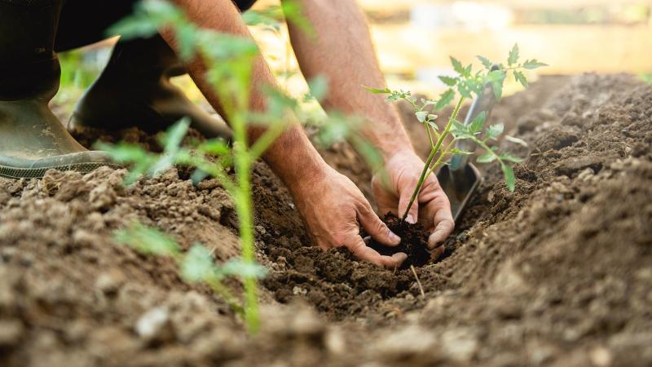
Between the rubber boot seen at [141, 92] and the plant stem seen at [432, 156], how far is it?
Roughly 0.60 meters

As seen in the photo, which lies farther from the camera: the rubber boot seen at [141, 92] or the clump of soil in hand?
The rubber boot

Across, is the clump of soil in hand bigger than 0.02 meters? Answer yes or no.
Yes

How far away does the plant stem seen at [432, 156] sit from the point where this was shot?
Roughly 1.18 meters

